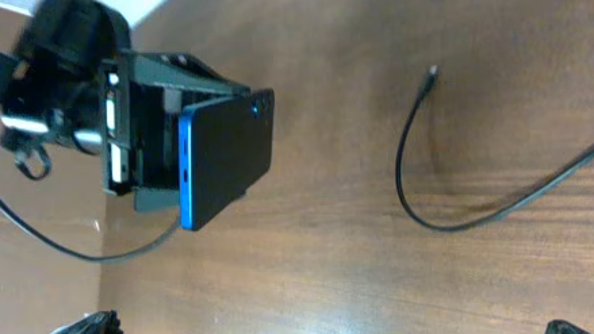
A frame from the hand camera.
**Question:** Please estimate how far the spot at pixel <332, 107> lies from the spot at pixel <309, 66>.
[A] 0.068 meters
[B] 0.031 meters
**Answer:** A

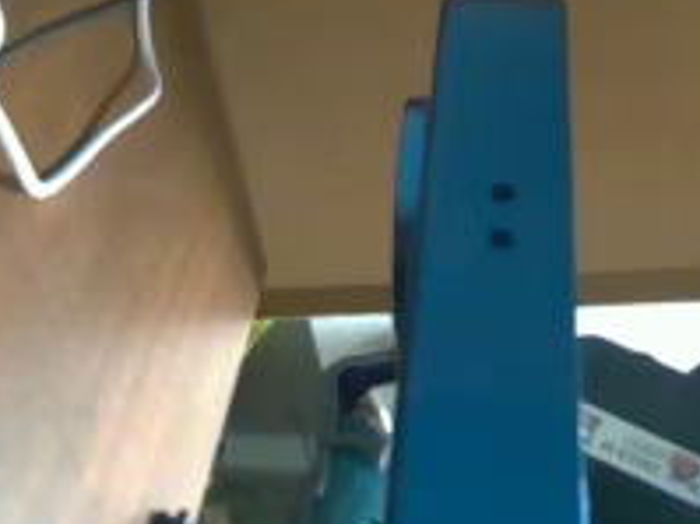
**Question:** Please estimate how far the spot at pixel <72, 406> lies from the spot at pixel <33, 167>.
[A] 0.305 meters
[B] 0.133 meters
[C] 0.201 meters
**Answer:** B

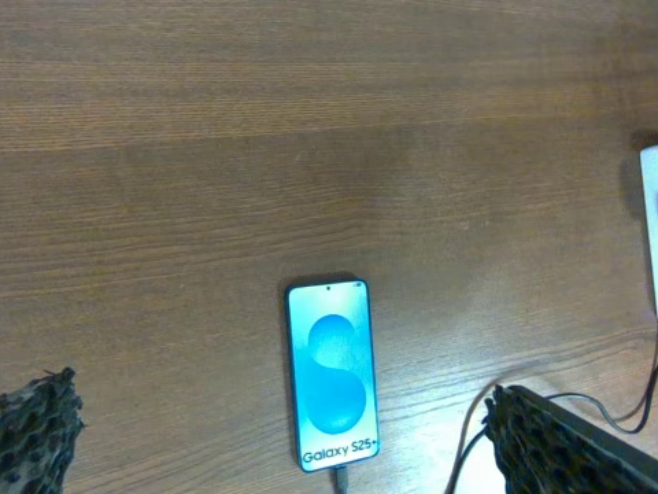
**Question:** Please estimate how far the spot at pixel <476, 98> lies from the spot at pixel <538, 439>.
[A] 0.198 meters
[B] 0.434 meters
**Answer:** B

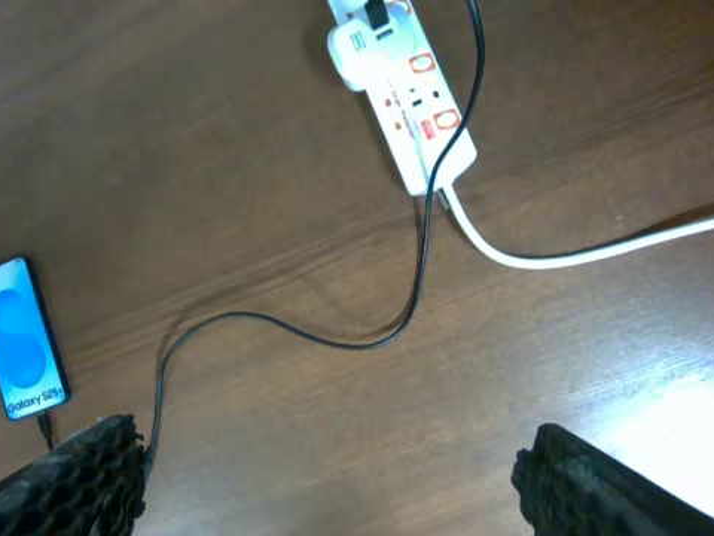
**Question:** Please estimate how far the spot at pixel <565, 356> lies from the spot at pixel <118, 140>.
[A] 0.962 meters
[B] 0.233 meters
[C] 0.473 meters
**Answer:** C

